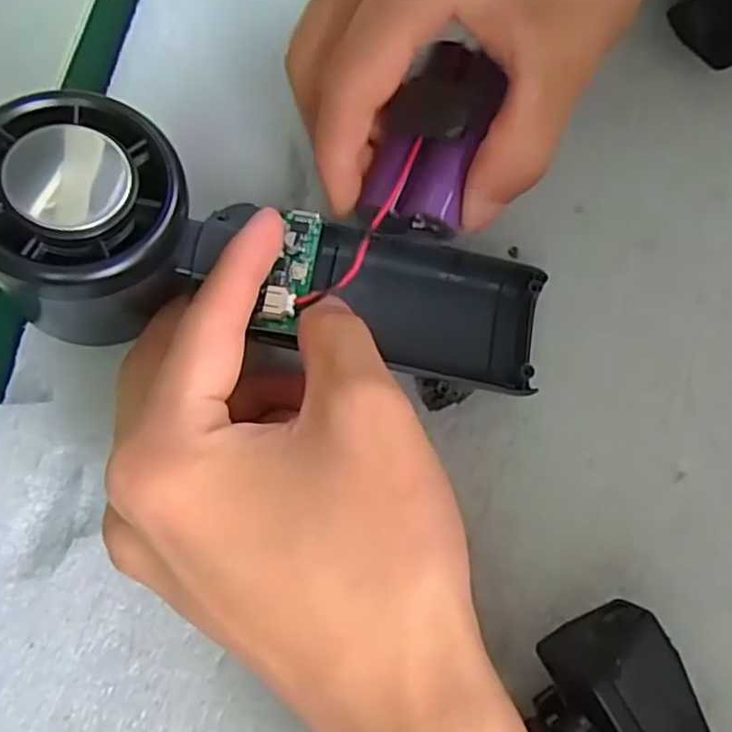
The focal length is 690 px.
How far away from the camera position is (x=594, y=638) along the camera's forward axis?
180mm

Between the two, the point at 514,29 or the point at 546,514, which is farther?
the point at 546,514

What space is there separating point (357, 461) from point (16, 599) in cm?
12.6

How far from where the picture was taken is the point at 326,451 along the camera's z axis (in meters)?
0.149

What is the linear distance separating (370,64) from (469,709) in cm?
15.6

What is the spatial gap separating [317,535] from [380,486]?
1.7 centimetres

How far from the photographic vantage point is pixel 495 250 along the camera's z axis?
0.232m

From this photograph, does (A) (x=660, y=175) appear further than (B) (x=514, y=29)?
Yes

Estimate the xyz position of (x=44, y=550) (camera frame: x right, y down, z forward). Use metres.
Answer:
(-0.098, 0.056, 0.212)

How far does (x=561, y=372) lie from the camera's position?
0.224 m

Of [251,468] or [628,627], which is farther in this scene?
[628,627]

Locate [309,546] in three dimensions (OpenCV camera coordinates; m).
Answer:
(-0.012, 0.037, 0.143)

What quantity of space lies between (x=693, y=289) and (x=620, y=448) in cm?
6.0

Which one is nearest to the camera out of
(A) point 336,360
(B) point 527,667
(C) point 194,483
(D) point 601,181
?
(C) point 194,483

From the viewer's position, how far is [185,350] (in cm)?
16.0

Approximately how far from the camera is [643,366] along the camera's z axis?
223 mm

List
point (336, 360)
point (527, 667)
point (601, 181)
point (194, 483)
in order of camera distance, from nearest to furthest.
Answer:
point (194, 483) < point (336, 360) < point (527, 667) < point (601, 181)

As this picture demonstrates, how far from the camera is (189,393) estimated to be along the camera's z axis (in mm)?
154

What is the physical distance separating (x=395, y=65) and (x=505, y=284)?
7.8 cm

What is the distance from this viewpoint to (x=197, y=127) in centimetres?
23.9

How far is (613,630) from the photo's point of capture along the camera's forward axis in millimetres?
181

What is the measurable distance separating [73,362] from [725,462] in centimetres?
20.9

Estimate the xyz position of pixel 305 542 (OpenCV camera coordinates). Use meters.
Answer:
(-0.012, 0.037, 0.143)
